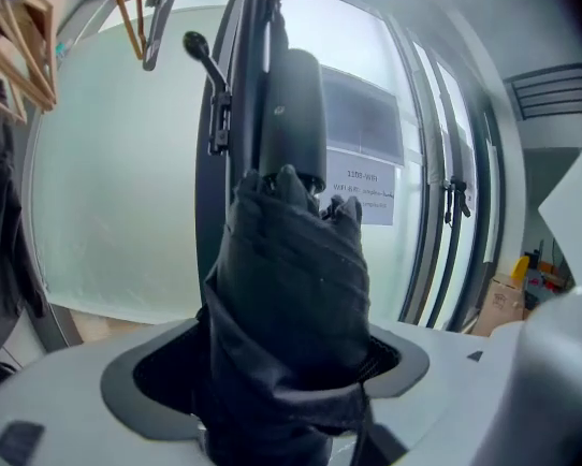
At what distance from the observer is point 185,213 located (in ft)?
1.097

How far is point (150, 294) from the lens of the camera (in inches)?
13.27

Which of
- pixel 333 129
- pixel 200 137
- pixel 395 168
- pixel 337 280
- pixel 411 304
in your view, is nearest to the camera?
pixel 337 280

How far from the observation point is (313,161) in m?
0.087

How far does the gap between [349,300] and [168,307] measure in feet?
1.650

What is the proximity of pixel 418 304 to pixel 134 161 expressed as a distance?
44.56 inches

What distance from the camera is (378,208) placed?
498 millimetres

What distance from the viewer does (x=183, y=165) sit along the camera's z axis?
1.046 ft

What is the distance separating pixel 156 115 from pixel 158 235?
0.317 m

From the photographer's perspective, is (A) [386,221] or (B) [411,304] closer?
(A) [386,221]

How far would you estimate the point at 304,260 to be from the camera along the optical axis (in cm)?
6.4

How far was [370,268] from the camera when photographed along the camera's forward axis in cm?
52.3

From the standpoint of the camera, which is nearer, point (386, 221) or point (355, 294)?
point (355, 294)

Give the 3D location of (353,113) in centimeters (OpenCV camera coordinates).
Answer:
(20.0, -36.9, 43.1)

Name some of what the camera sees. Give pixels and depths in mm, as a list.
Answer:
- round handle (292,101): 85 mm

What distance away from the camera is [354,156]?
448mm

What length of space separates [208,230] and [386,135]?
617mm

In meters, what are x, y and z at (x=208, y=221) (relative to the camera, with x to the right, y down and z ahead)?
(-0.162, -0.024, 0.297)
